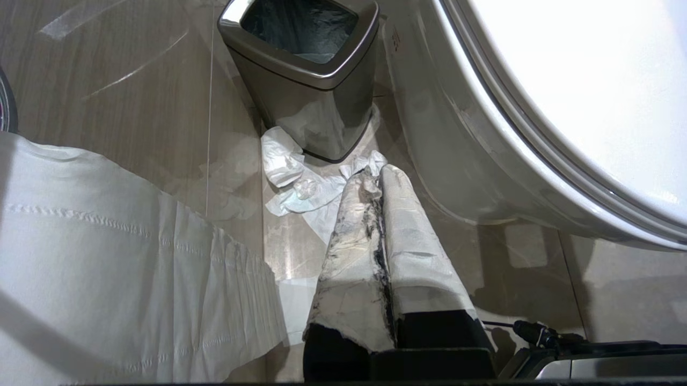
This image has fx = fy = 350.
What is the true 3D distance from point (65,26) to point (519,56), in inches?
About 14.1 in

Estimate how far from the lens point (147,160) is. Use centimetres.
About 32.3 cm

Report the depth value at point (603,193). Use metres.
About 0.288 m

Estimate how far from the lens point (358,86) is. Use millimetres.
About 586 mm

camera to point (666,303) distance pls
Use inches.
About 26.0 in

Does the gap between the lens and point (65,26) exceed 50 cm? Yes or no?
No

